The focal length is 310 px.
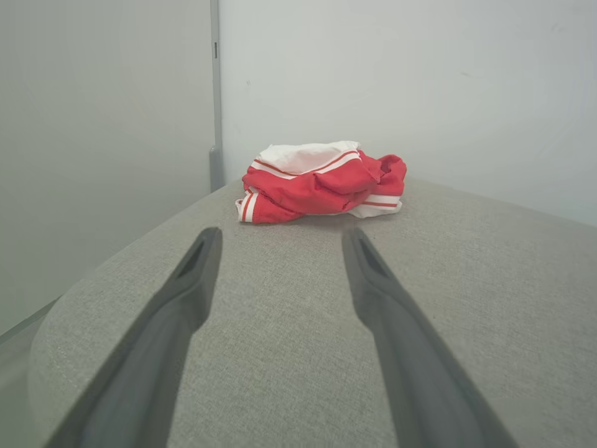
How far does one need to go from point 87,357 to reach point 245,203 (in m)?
0.209

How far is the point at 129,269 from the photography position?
0.303 metres

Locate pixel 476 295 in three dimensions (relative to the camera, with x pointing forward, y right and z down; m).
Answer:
(0.280, 0.163, 0.066)

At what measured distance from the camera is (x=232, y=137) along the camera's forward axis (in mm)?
909

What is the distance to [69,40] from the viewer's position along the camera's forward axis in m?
0.485

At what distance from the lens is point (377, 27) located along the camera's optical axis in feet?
1.971

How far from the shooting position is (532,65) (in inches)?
20.26

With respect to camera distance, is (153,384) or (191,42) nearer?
(153,384)

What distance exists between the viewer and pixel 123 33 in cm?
56.1

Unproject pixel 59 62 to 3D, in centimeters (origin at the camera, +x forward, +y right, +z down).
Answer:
(48.2, -40.6, -27.4)

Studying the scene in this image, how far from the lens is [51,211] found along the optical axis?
542mm

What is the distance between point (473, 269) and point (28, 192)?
0.677 metres

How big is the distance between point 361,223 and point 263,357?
0.661 ft

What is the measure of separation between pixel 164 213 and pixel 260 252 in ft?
1.921

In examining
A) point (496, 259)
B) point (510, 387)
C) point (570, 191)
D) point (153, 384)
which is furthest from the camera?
point (570, 191)

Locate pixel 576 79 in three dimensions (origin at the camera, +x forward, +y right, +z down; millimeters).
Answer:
(495, 474, -245)

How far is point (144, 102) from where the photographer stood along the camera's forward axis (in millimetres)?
648

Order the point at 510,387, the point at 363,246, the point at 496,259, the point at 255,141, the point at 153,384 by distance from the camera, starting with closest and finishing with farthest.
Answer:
1. the point at 153,384
2. the point at 363,246
3. the point at 510,387
4. the point at 496,259
5. the point at 255,141

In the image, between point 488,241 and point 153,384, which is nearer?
point 153,384

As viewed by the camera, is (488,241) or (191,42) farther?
(191,42)

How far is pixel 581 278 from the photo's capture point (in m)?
0.307

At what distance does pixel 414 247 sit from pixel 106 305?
1.009 ft

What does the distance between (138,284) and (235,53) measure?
27.83 inches
